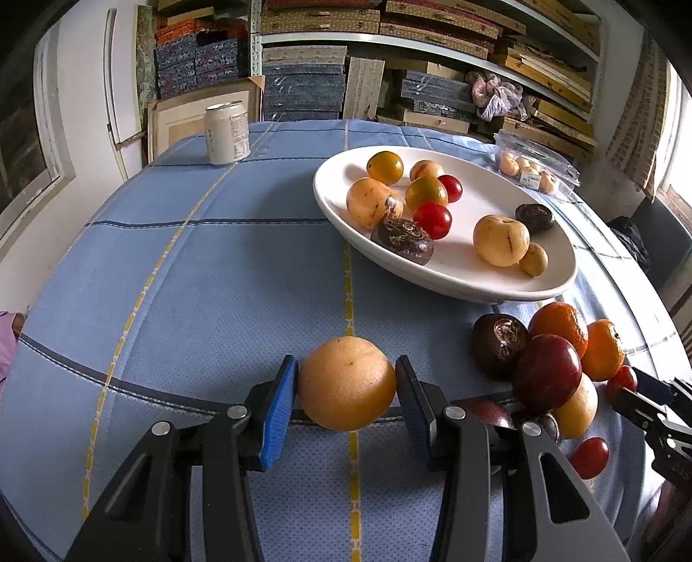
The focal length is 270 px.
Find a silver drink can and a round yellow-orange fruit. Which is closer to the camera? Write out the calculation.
Silver drink can: pixel (224, 119), depth ≈ 26.4 cm
Round yellow-orange fruit: pixel (347, 379), depth ≈ 10.3 cm
Compare the depths: 10.3 < 26.4
Answer: round yellow-orange fruit
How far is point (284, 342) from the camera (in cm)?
14.7
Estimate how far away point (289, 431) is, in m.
0.115
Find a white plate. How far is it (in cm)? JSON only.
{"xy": [498, 196], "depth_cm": 27.4}
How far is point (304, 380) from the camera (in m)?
0.109
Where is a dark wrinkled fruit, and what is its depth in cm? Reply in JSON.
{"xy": [498, 336], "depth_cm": 13.3}
